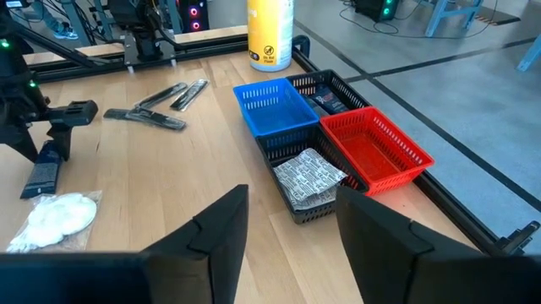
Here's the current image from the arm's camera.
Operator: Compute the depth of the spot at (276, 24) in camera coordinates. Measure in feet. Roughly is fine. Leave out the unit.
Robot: 2
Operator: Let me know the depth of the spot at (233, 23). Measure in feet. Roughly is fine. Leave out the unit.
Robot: 10
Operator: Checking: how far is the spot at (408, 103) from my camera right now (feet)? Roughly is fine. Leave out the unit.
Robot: 7
